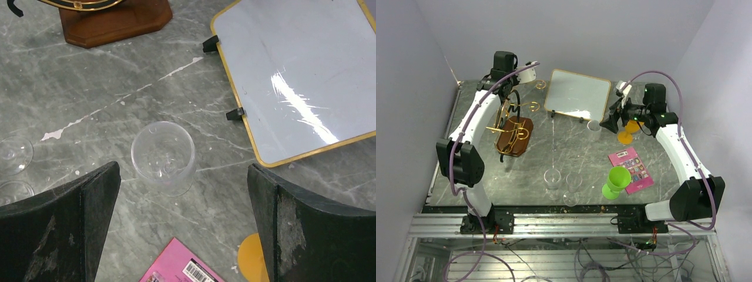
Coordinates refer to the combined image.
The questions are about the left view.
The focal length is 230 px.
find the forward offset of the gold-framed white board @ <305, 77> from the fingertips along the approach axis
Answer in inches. About 8.2 inches along the axis.
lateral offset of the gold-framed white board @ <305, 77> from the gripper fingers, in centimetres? Probably 17.2 centimetres right.
